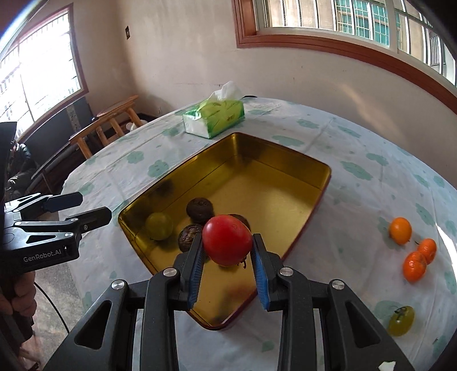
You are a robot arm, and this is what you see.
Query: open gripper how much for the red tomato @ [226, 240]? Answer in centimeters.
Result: About 3.1 cm
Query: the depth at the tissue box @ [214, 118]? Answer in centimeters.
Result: About 36.1 cm
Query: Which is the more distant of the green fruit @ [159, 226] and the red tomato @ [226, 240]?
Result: The green fruit
